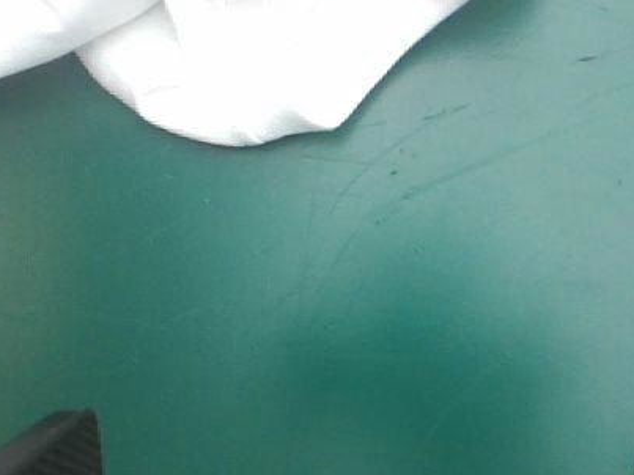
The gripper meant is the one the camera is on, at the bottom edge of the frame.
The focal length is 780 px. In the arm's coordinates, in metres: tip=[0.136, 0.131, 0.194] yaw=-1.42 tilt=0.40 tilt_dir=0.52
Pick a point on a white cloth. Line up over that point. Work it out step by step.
White cloth: at (238, 33)
Where the gripper would land: (419, 376)
Gap right in the picture ~ -0.054 m
Gap up in the picture ~ 0.101 m
Picture right, in the arm's axes = (cos(yaw), sin(yaw)) = (cos(-1.42), sin(-1.42)) = (0.150, -0.989)
Picture up, in the arm's axes = (-sin(yaw), cos(yaw)) = (0.989, 0.150)
Move = gap right * picture right + gap up * picture up = -0.054 * (0.150, -0.989) + 0.101 * (0.989, 0.150) = (0.092, 0.069) m
Goal = tip + move = (0.136, 0.131) + (0.092, 0.069) = (0.228, 0.200) m
Distance to move = sqrt(0.092**2 + 0.069**2) = 0.115 m
Already lined up (within 0.02 m)? 0.115 >= 0.02, so no
